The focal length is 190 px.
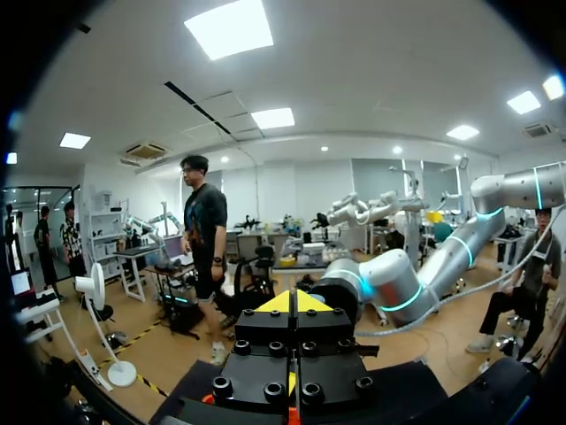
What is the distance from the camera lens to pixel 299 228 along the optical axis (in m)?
3.930

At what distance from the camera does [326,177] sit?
482.8 cm

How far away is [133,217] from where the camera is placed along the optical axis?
5.837 feet

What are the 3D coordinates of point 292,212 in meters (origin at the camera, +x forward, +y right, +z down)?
(4.839, 0.008, -0.224)

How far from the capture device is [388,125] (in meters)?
2.782

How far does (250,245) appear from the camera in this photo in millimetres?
3755

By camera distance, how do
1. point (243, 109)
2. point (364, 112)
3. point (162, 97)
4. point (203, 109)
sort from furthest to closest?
point (364, 112), point (243, 109), point (203, 109), point (162, 97)

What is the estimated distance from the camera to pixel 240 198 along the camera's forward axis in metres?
5.090

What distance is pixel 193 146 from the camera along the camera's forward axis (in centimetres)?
321.5

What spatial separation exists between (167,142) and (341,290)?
373.4 centimetres

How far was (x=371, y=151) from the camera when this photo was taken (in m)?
4.092

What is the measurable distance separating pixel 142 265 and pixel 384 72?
574.5 cm

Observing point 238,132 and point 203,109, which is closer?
point 203,109

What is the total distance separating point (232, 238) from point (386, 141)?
14.112 ft

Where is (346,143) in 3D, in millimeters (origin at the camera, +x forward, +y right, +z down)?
(3630, 1148, -1648)

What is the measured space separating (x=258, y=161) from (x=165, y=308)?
13.407ft

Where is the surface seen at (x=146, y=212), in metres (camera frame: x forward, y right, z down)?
(3.966, -3.942, -0.237)

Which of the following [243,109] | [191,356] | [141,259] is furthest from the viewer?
[141,259]

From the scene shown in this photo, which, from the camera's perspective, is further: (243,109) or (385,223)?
(385,223)

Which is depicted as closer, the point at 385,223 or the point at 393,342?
the point at 393,342

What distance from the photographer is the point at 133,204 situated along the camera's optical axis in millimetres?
3509

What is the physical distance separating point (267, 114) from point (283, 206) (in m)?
2.752

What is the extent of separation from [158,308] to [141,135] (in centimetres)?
266.9
